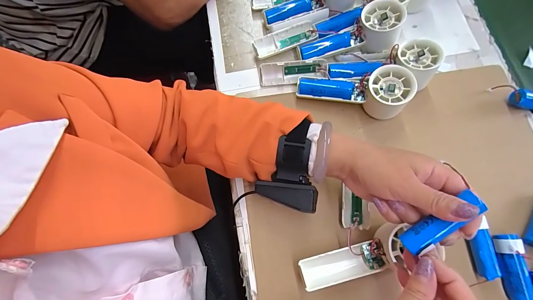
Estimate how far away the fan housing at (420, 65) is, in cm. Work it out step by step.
Endpoints: (399, 45), (426, 85)
Real size: about 6.9 cm
Apparent size = sqrt((426 - 399)^2 + (85 - 45)^2) = 48 px
Focal length: about 260 px
Distance = focal length * real size / apparent size = 260 * 6.9 / 48 = 37.4 cm
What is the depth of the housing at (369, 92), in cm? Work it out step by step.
Endpoints: (296, 95), (415, 77)
Real size: about 16.7 cm
Apparent size = sqrt((415 - 296)^2 + (95 - 77)^2) = 120 px
Distance = focal length * real size / apparent size = 260 * 16.7 / 120 = 36.2 cm
